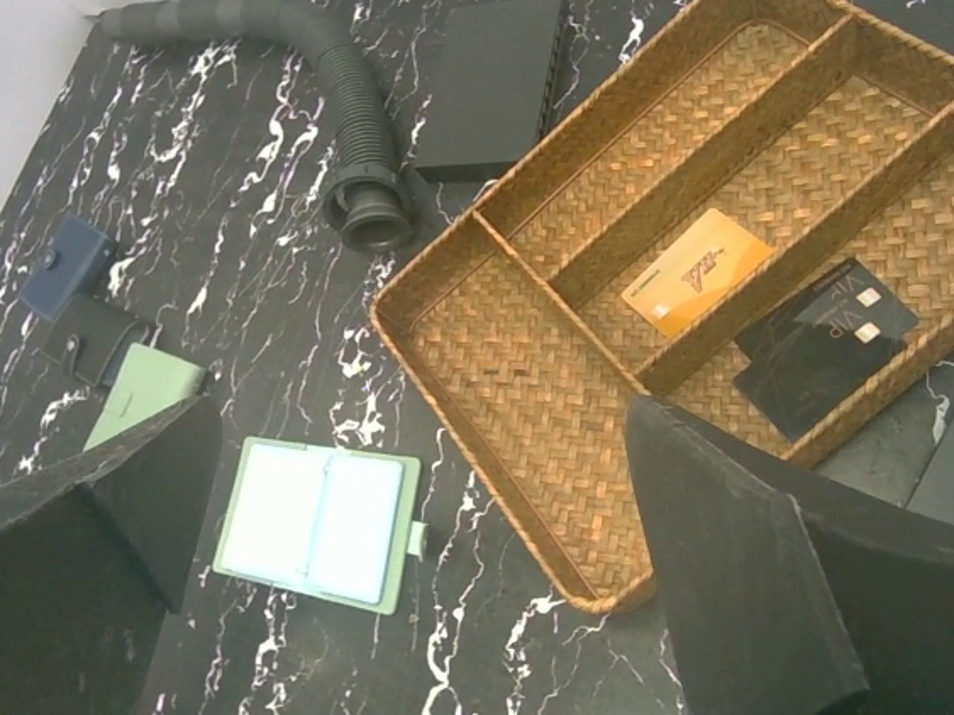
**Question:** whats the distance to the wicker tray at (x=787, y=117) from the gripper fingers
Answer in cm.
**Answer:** around 43 cm

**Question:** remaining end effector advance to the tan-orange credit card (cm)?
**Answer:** around 25 cm

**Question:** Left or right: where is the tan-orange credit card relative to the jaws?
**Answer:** right

